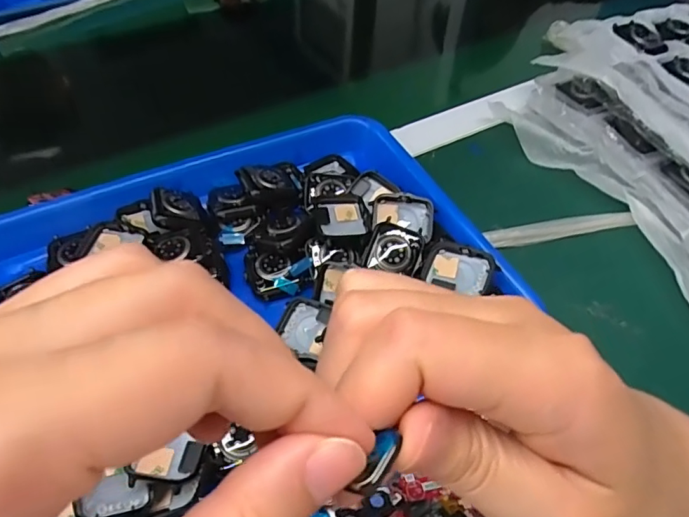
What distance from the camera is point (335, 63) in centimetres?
206.8

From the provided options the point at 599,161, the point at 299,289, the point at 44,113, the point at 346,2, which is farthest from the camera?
the point at 346,2

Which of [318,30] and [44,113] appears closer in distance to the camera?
[44,113]

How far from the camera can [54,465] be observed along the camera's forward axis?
0.201 feet

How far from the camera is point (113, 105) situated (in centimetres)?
206.3

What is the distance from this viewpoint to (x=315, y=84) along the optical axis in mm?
2339

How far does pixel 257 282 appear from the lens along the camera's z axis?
33.6 cm

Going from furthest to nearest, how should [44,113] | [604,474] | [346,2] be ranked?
[346,2] → [44,113] → [604,474]

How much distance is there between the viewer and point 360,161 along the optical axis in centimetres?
42.9

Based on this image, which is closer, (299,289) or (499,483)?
(499,483)

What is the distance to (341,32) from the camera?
1.89 meters

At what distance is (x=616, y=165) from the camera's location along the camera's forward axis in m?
0.43

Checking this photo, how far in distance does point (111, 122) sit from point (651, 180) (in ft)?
6.96

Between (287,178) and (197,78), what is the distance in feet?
6.68

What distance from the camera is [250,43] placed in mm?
2221

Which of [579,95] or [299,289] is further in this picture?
[579,95]

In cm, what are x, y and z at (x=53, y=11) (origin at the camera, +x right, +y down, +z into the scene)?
(-34.6, -29.3, 60.0)

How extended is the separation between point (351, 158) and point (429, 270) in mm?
145

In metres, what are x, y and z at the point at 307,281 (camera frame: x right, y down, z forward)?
(-0.025, 0.015, 0.339)

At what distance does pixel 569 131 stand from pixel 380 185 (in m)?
0.20

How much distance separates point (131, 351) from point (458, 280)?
0.28m

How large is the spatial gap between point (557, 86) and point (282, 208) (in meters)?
0.29

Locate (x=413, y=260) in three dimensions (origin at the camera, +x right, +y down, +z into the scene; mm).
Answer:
(45, 1, 331)
